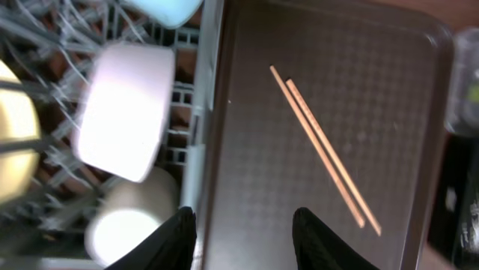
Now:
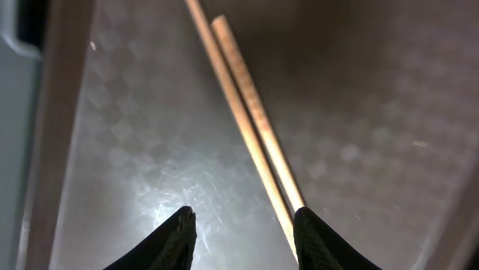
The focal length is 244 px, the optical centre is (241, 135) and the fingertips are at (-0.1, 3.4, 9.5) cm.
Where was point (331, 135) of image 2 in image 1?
[350, 127]
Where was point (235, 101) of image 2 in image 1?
[301, 118]
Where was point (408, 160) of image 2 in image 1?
[392, 136]
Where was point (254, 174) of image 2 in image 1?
[316, 154]
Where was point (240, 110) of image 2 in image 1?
[304, 122]
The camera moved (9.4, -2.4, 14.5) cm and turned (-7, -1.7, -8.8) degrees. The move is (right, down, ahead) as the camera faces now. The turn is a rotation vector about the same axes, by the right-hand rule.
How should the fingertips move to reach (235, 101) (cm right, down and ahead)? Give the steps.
Match in image 1: (301, 118)
Lens distortion: small
Corrected for the turn = (301, 118) rotated by (7, 1.7, 8.8) degrees = (314, 98)
Shift in x = 314 - 235 = 79 px
Pixels from centre = 314 - 241 = 73 px
Depth = (focal length * move right - pixels from centre * move ahead) / shift = (244 * 9.4 - 73 * 14.5) / 79 = (2293.6 - 1058.5) / 79 = 1235.1 / 79 = 15.6 cm
Right of the camera = (x - centre x) * depth / focal length = (235 - 241) * 15.6 / 244 = -0.4 cm
Down from the camera = (y - centre y) * depth / focal length = (101 - 135) * 15.6 / 244 = -2.2 cm
From the fingertips = (right, down, depth) - fingertips = (-0.4, -2.2, 15.6) - (-0.1, 3.4, 9.5) = (-0.3, -5.6, 6.1) cm
Would the fingertips close on that exact spot? no
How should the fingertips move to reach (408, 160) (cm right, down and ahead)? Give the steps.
Match in image 1: (392, 136)
Lens distortion: small
Corrected for the turn = (392, 136) rotated by (7, 1.7, 8.8) degrees = (403, 130)
Shift in y = 130 - 160 = -30 px
Pixels from centre = 130 - 135 = -5 px
Depth = (focal length * move down - pixels from centre * move ahead) / shift = (244 * (-2.4) - (-5) * 14.5) / (-30) = (-585.6 - (-72.5)) / (-30) = -513.1 / (-30) = 17.1 cm
Right of the camera = (x - centre x) * depth / focal length = (408 - 241) * 17.1 / 244 = 11.7 cm
Down from the camera = (y - centre y) * depth / focal length = (160 - 135) * 17.1 / 244 = 1.8 cm
From the fingertips = (right, down, depth) - fingertips = (11.7, 1.8, 17.1) - (-0.1, 3.4, 9.5) = (11.8, -1.6, 7.6) cm
Would the fingertips close on that exact spot? no
